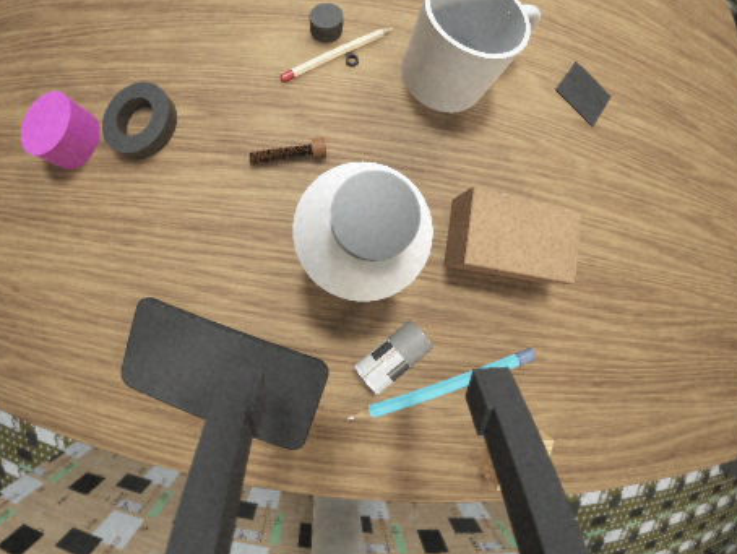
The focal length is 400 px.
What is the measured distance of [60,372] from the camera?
257mm

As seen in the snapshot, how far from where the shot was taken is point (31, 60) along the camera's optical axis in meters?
0.249

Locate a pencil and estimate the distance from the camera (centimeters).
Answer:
(439, 389), 27.8 centimeters

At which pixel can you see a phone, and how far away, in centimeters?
(193, 361), 26.2 centimeters

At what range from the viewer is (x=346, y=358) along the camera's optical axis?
0.922 feet

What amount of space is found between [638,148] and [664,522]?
187.9 cm

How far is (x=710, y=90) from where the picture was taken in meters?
0.325

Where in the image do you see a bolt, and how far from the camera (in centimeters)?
[293,151], 26.6 centimeters

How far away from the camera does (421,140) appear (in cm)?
28.6

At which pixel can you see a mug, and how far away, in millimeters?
[473, 25], 254 millimeters

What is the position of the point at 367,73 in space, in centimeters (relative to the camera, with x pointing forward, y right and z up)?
(28.2, 0.1, 15.7)

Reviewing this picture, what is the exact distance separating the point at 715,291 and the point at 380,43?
16.58 inches

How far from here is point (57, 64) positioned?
0.253 metres

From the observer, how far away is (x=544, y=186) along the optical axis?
0.974ft

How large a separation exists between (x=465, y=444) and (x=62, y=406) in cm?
33.7

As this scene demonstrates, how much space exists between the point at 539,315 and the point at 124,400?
335 millimetres

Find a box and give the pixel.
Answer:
(512, 238)

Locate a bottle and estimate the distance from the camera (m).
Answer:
[364,229], 0.129 m

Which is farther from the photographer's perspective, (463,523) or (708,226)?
(463,523)

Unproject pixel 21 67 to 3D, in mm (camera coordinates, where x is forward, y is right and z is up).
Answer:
(248, -339, 208)

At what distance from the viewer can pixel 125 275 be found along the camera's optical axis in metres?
0.264
